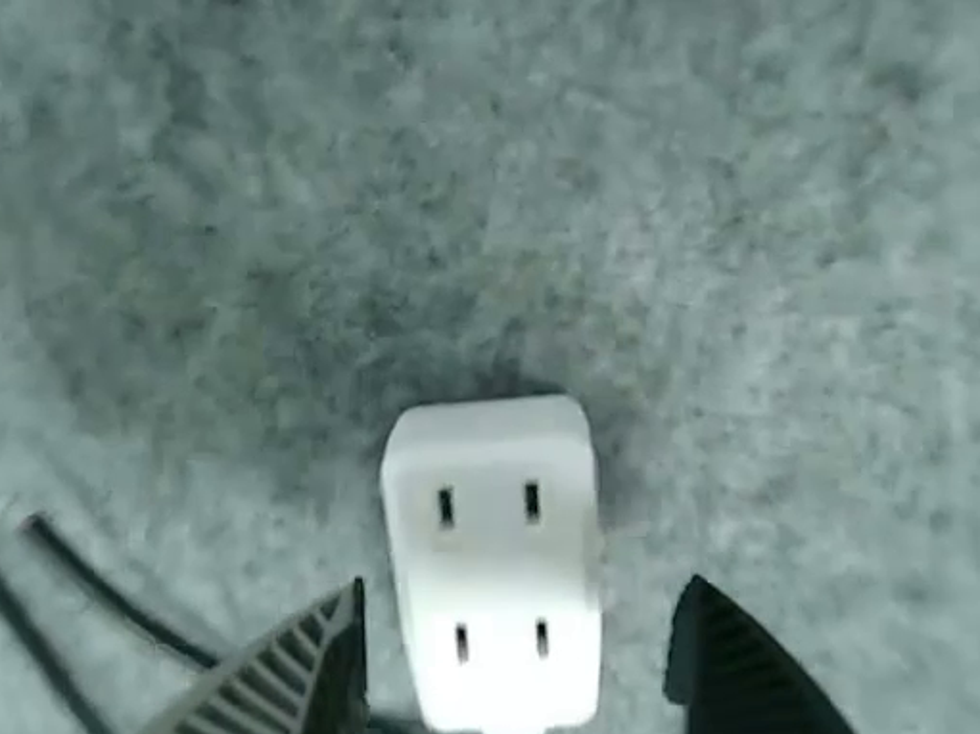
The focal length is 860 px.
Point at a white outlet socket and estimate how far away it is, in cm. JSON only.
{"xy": [491, 564], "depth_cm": 12.1}
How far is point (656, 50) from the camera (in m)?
0.112
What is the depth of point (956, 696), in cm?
14.5
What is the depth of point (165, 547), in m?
0.153
